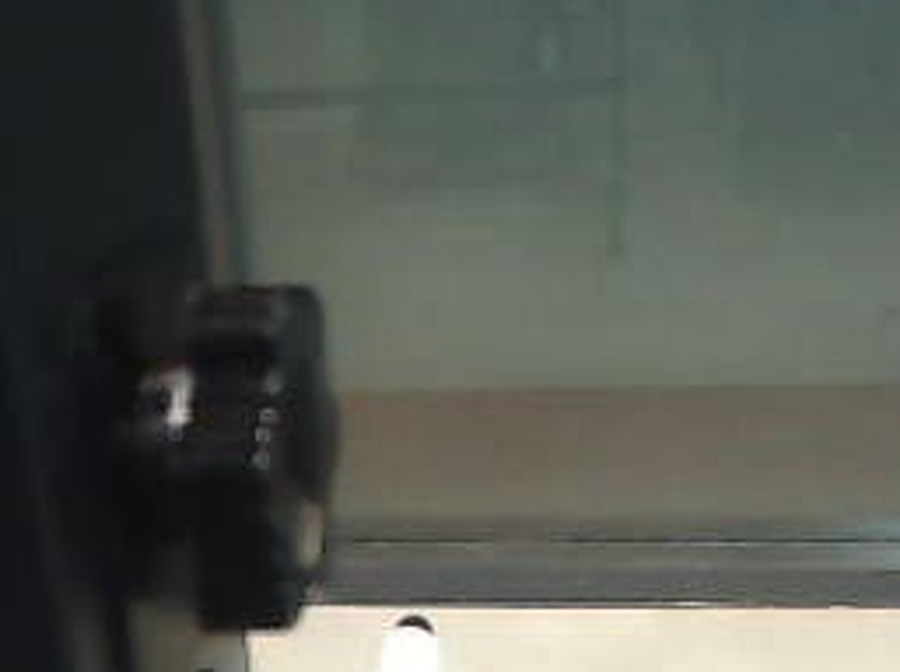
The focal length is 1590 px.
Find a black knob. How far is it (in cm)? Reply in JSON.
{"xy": [229, 435], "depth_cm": 9.2}
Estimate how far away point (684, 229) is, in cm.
172.1
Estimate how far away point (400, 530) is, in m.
1.927
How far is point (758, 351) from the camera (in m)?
1.773
